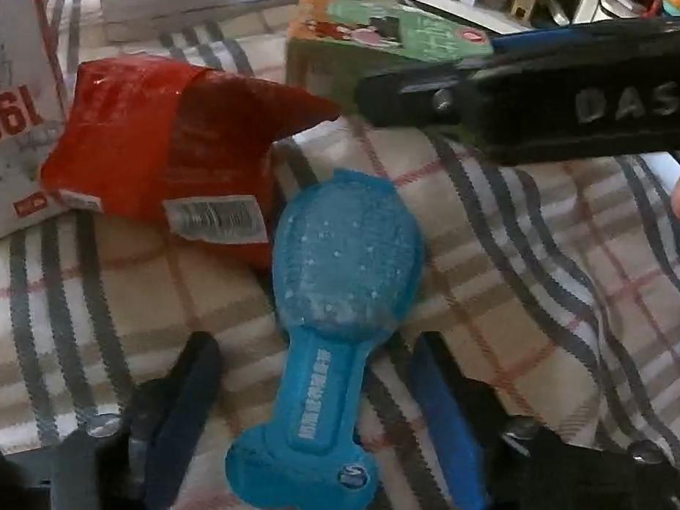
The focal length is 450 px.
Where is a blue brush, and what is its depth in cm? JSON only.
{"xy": [326, 301], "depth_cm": 12.1}
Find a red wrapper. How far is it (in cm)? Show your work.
Position in the image: (181, 154)
Opposite edges: (159, 227), (212, 69)
Apparent size = √((212 − 159)² + (227 − 69)²) = 167 px
Actual size ≈ 4.4 cm
Distance = focal length × actual size / apparent size = 450 × 4.4 / 167 = 11.9 cm
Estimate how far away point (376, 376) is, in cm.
11.9
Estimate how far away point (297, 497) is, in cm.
9.3
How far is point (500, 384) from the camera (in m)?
0.122
